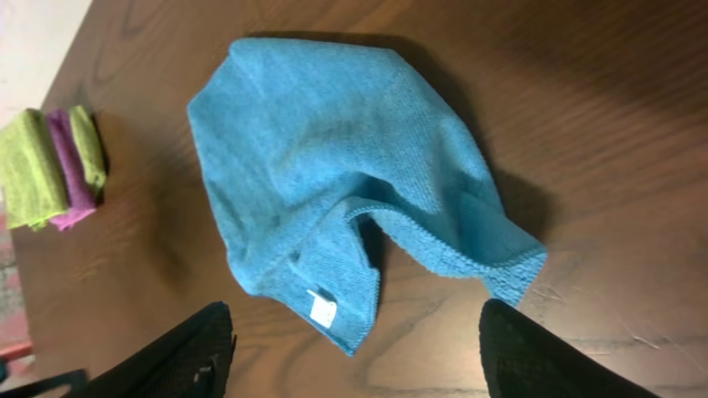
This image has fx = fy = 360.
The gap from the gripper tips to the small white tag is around 0.198 metres.
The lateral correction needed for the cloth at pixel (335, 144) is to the left.
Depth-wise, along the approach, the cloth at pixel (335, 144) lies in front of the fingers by 0.150 metres.
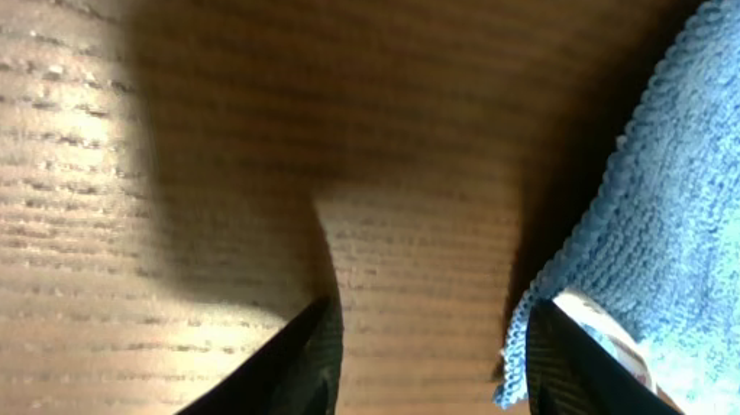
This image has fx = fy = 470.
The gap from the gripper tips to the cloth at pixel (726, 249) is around 0.080 metres.
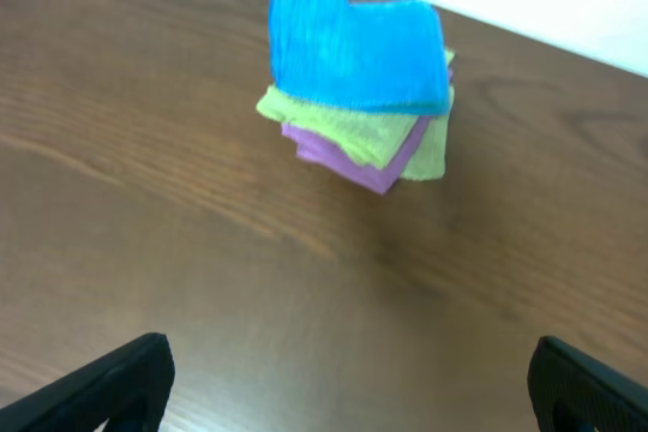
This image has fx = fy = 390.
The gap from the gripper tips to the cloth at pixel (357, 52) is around 0.307 metres.
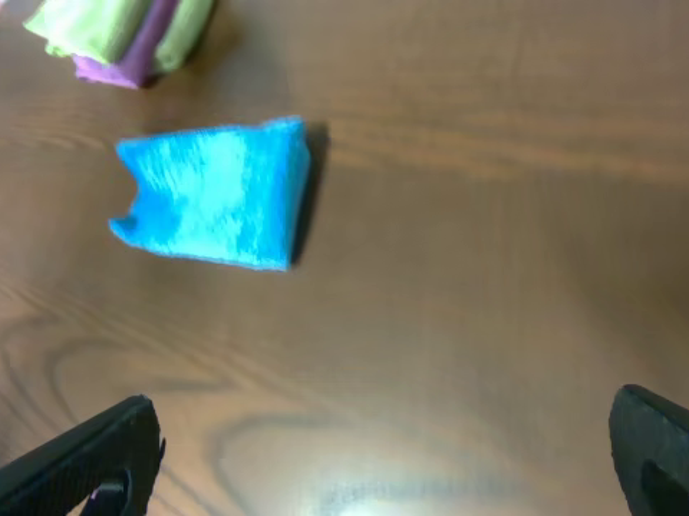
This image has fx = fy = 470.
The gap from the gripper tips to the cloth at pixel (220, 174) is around 0.297 metres.
